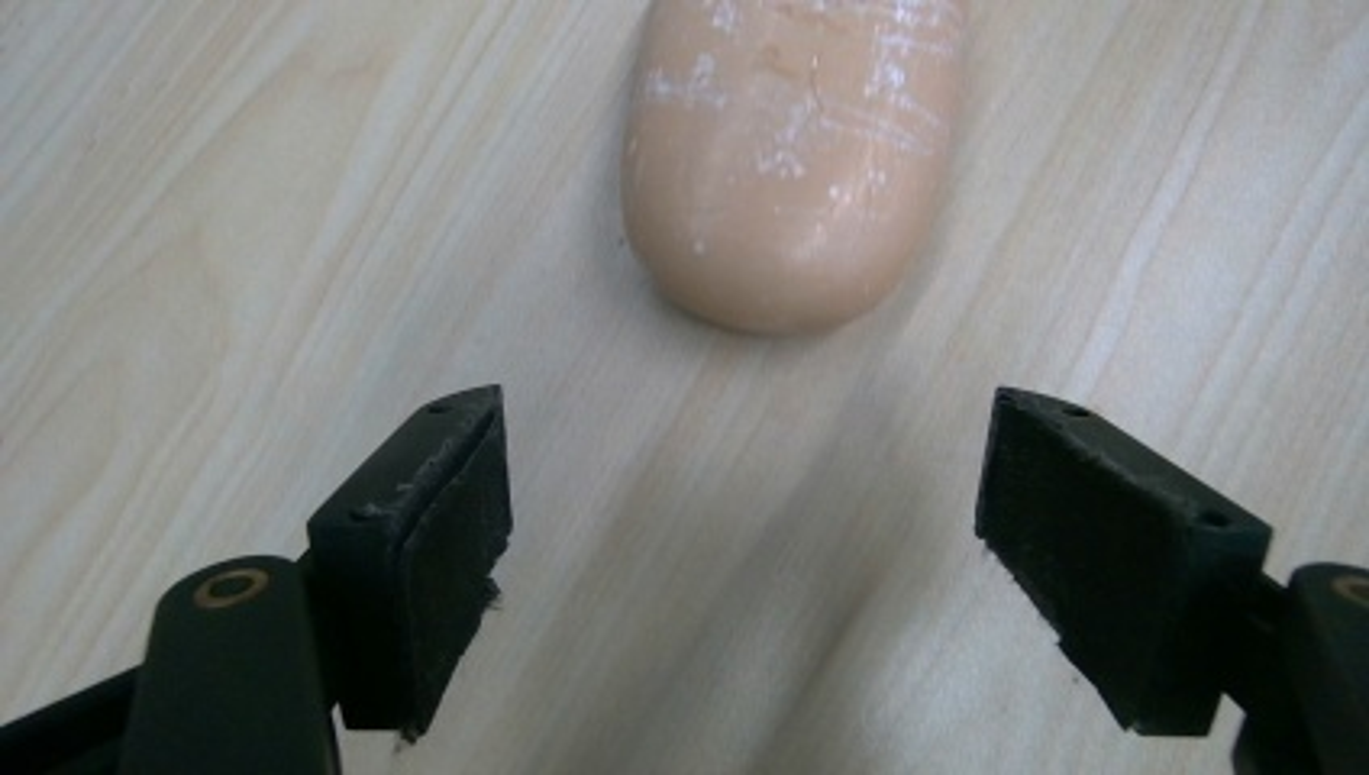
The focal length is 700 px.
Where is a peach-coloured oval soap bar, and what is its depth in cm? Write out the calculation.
Location: (795, 92)
Edges: (624, 166), (944, 166)
Span in pixels = 944 - 624 = 320 px
Physical span ≈ 5.5 cm
Depth = focal length × physical span / span in pixels = 700 × 5.5 / 320 = 12.0 cm
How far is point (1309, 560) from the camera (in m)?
0.126
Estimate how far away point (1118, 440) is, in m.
0.079
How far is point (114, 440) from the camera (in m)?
0.141
